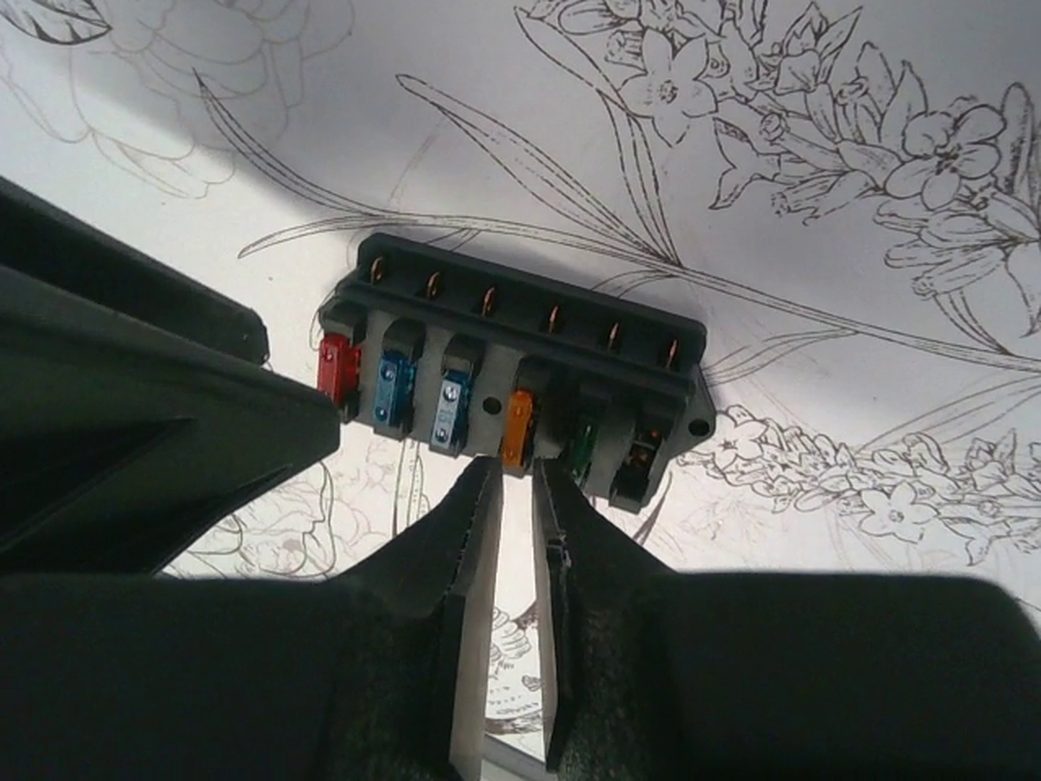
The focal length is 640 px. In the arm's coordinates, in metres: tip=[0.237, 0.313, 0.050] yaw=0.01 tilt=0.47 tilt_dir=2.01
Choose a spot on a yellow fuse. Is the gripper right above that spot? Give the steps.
Yellow fuse: pixel (522, 402)
Where the gripper would land: (511, 449)
Gap right in the image: about 0.002 m
Gap up in the image: about 0.012 m
Image right, in the arm's axes = (cos(yaw), sin(yaw)) = (cos(0.01), sin(0.01)) = (1.000, 0.010)
Image up, in the arm's axes = (-sin(yaw), cos(yaw)) = (-0.010, 1.000)
Move = gap right * image right + gap up * image up = 0.002 * (1.000, 0.010) + 0.012 * (-0.010, 1.000) = (0.002, 0.012) m
Goal = tip + move = (0.237, 0.313) + (0.002, 0.012) = (0.239, 0.325) m
Distance to move = sqrt(0.002^2 + 0.012^2) = 0.012 m
Lined up (within 0.02 m)? 0.012 < 0.02, so yes
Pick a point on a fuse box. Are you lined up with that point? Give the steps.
Fuse box: pixel (461, 353)
Where the gripper would land: (511, 449)
Gap right in the image: about -0.013 m
Gap up in the image: about 0.022 m
Image right, in the arm's axes = (cos(yaw), sin(yaw)) = (cos(0.01), sin(0.01)) = (1.000, 0.010)
Image up, in the arm's axes = (-sin(yaw), cos(yaw)) = (-0.010, 1.000)
Move = gap right * image right + gap up * image up = -0.013 * (1.000, 0.010) + 0.022 * (-0.010, 1.000) = (-0.013, 0.022) m
Goal = tip + move = (0.237, 0.313) + (-0.013, 0.022) = (0.224, 0.335) m
Distance to move = sqrt((-0.013)^2 + 0.022^2) = 0.026 m
Lined up (within 0.02 m)? 0.026 >= 0.02, so no
